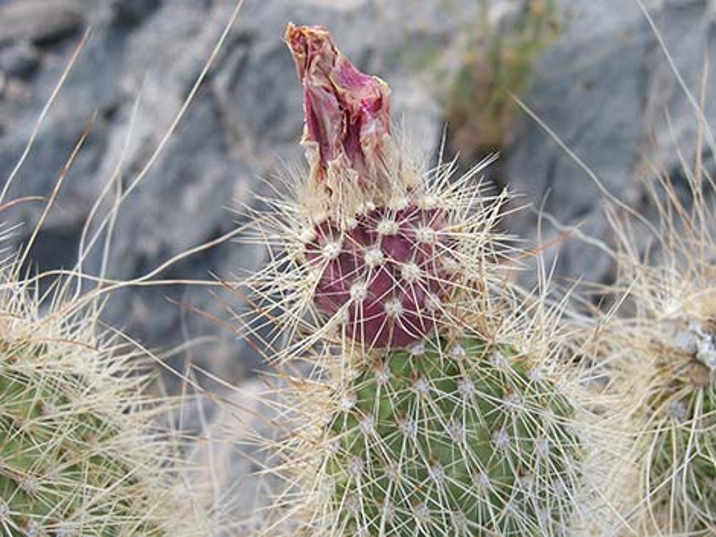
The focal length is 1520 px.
> what is distance of the cactus at (404, 339) to the camera
25.6 cm
> what is distance of the purple cactus fruit at (363, 204) to the camera
24.9 cm
> what is distance of pixel (373, 306) to the camera
25.2 cm
